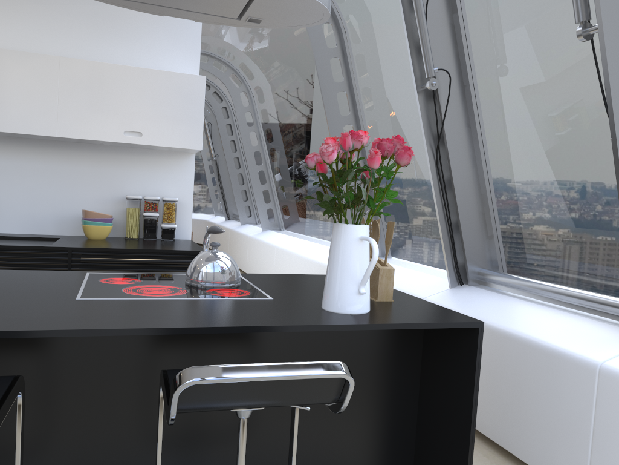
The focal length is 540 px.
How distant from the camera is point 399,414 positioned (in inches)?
79.8

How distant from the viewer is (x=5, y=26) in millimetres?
3627

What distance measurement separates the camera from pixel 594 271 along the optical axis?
2733mm

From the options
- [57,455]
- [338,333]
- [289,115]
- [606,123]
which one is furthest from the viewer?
[289,115]

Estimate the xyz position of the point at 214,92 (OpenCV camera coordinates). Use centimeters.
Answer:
(-167, -245, 940)

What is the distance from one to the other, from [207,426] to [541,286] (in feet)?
6.55

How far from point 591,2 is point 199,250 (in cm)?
245

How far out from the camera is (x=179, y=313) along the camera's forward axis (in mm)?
1568

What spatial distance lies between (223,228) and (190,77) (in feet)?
21.5

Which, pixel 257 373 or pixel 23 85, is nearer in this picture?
pixel 257 373

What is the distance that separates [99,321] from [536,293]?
7.84 feet

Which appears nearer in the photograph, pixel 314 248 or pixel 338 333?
pixel 338 333

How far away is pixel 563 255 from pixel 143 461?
233 cm

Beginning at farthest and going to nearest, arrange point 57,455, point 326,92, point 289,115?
point 289,115 > point 326,92 > point 57,455

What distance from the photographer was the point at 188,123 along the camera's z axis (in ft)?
12.3

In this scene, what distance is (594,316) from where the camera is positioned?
2.62 metres

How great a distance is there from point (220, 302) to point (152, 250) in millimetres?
1634

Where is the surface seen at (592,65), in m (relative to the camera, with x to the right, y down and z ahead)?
(1.29, -0.76, 2.45)

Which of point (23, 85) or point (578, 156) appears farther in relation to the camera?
point (23, 85)

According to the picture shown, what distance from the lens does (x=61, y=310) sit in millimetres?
1520

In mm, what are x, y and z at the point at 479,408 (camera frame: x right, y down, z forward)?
(898, 927, 2830)

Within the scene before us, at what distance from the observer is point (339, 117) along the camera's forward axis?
188 inches

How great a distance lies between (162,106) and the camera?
367 centimetres
